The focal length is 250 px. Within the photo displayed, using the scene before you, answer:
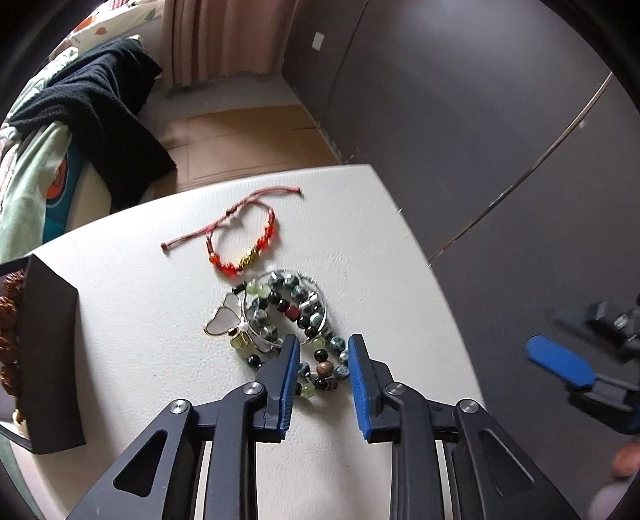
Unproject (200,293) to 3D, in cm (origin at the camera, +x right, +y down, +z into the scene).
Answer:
(-7.7, 1.0, 14.2)

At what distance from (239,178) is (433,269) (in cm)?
65.5

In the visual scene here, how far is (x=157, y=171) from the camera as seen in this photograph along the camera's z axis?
0.61m

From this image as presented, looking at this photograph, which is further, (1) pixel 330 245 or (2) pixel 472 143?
(2) pixel 472 143

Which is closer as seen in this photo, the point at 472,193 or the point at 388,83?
the point at 472,193

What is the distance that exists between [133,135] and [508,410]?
120.9cm

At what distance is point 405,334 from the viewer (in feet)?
0.53

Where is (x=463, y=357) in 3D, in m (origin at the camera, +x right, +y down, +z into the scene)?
(0.110, 0.061, 0.162)

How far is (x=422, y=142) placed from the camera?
0.51 meters

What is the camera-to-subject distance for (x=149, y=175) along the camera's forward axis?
1.946 ft

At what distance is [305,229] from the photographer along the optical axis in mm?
176

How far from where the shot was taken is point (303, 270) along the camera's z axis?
0.537ft

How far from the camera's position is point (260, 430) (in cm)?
6.2

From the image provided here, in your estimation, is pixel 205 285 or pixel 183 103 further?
pixel 183 103

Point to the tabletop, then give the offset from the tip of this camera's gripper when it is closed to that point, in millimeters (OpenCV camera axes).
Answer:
(132, 288), offset (-127, -28, -1)

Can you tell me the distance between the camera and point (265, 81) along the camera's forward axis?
105.5 cm

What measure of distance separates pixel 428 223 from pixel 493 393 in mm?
478

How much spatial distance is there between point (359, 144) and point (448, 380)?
2.582 ft
